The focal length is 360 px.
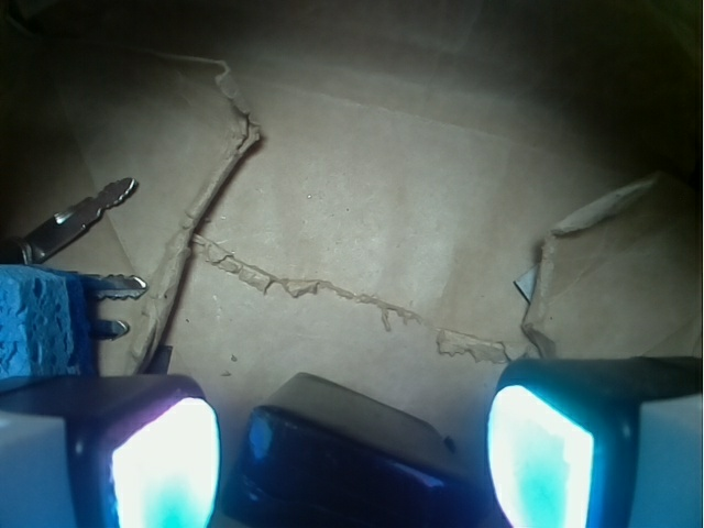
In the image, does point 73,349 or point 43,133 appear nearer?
point 73,349

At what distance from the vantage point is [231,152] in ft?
0.36

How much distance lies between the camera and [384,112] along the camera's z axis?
4.49 inches

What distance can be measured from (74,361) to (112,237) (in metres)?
0.04

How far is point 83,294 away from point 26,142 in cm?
6.3

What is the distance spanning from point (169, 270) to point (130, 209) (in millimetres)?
25

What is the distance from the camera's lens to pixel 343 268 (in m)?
0.11

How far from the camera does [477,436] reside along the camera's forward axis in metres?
0.10

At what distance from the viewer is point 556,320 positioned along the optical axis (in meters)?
0.10

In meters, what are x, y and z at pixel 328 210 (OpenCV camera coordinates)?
(-0.002, -0.018, 0.111)

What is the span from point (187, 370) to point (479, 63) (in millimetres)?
127

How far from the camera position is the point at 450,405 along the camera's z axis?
10.1 cm

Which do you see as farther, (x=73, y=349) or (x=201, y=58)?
(x=201, y=58)

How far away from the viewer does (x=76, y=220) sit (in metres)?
0.11

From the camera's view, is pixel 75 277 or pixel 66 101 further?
pixel 66 101

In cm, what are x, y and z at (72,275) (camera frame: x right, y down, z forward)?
(-7.2, 0.2, 9.6)

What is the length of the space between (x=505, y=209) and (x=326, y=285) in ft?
0.20

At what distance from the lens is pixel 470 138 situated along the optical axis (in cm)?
11.2

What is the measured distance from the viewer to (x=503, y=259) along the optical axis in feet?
0.35

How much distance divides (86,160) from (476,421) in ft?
0.47

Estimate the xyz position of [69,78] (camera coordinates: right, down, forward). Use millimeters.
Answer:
(-92, -66, 117)
